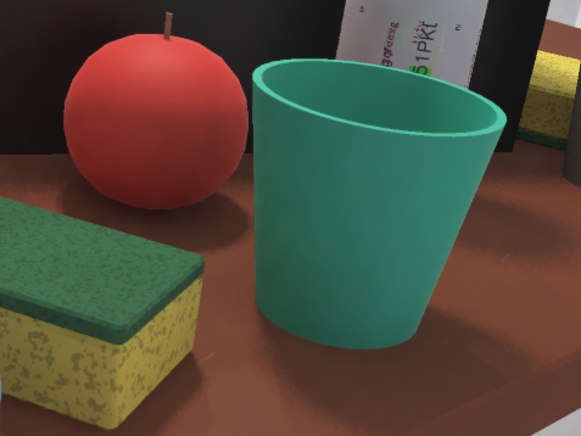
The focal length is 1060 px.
[request] Please estimate how far the cup at [359, 194] lies from the point at [334, 9].
[reply] 21.4 centimetres
[request] Need the farther of the sponge at [44, 297] and the cup at [359, 194] from the camera.
[reply] the cup
[request] What's the distance to the point at [318, 285] from the camera position?
[reply] 34.6 centimetres
[request] Need to know the nearer one: the point at [294, 141] or the point at [104, 395].
[reply] the point at [104, 395]
[request] Say the depth of the point at [334, 9].
[reply] 51.9 centimetres
[request] For the point at [167, 78] and the point at [121, 353], how much farther from the camera is the first?
[reply] 12.6 centimetres
[request] At what distance from the camera does the point at [145, 61] appear?
[reply] 40.8 centimetres
